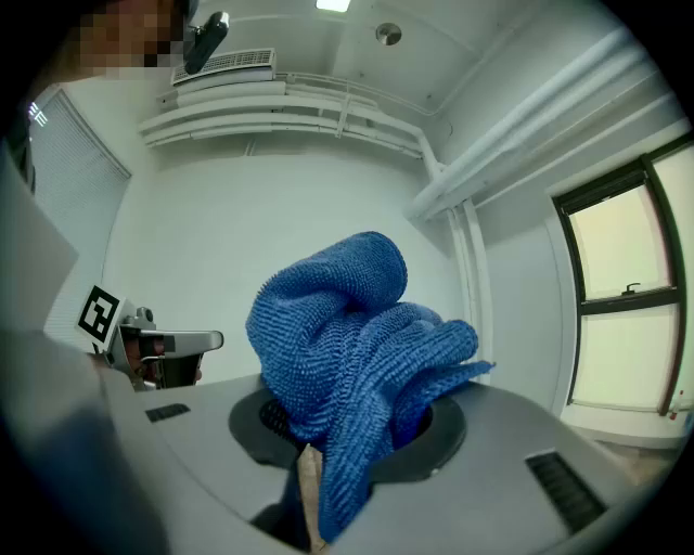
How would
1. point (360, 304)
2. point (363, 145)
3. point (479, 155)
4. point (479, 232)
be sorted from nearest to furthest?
point (360, 304) → point (479, 155) → point (479, 232) → point (363, 145)

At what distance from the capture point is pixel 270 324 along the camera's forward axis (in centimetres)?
6.1

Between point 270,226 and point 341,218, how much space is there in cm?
59.2

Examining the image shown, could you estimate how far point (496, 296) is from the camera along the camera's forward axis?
3.718ft

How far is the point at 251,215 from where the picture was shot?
1.166m

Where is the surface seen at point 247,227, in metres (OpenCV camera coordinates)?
(-0.795, -0.389, 1.144)

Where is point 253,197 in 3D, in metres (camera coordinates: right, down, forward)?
(-0.808, -0.666, 1.194)

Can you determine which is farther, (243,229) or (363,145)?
(363,145)

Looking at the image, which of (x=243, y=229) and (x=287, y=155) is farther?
(x=287, y=155)

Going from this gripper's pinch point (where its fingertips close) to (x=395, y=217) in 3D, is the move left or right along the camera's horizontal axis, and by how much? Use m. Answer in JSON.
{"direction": "right", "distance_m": 0.471}

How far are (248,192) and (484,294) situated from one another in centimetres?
212.4

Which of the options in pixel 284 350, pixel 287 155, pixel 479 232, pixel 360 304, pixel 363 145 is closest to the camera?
pixel 284 350

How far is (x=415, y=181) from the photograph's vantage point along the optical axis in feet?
5.708

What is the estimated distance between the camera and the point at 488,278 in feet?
3.559

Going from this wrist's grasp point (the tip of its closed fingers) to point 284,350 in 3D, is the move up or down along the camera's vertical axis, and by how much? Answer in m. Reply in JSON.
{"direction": "up", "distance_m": 0.025}

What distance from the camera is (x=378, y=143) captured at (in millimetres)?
1385

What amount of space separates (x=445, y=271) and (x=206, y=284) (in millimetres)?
2191

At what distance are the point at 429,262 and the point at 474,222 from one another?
58.2cm

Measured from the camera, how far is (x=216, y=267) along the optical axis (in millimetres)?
1026

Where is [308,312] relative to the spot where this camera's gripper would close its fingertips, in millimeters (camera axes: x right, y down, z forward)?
(-9, -39, -43)

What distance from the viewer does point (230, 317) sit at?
1002mm

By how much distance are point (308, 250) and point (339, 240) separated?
278 mm

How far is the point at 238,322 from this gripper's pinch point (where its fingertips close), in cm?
122.5

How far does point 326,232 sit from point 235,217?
2.501ft

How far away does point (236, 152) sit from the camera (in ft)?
3.960

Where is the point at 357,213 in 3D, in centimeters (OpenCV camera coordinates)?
(7.8, -57.9, 143.5)

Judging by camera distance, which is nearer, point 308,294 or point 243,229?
point 308,294
